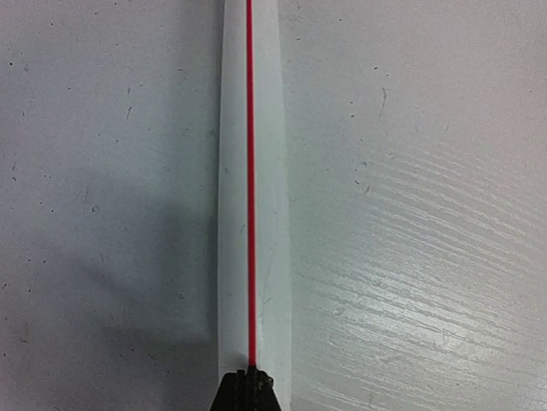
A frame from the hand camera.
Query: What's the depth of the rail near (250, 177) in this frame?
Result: approx. 0.135 meters
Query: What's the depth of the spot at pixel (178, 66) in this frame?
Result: approx. 0.150 meters
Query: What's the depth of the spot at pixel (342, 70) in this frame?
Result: approx. 0.146 meters
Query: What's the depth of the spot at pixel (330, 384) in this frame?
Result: approx. 0.116 meters
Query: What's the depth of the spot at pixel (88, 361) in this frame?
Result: approx. 0.120 meters
